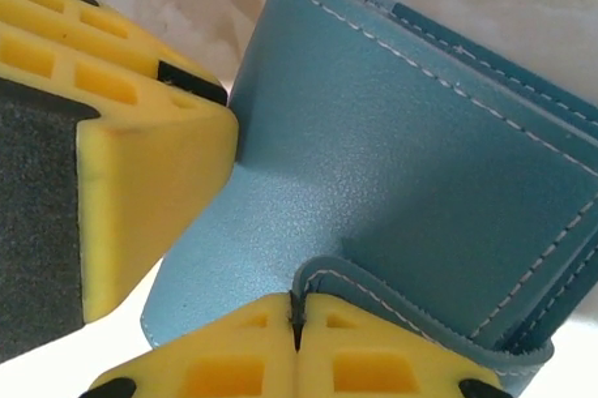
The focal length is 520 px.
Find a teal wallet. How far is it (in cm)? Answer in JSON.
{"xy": [419, 182], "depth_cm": 8.4}
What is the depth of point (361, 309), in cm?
8.3
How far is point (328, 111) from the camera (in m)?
0.091
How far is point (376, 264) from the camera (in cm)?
9.0
